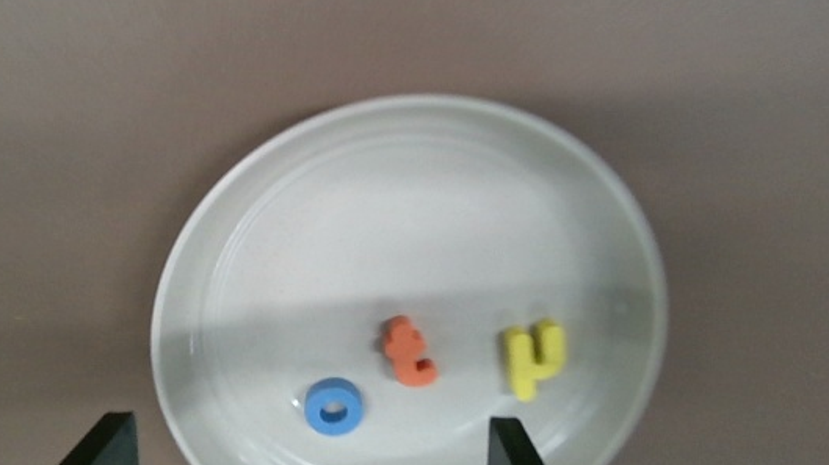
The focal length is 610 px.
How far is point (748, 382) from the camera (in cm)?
27.8
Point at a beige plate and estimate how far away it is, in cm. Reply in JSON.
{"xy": [245, 240], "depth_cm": 23.6}
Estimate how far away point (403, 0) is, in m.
0.222
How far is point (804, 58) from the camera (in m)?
0.239
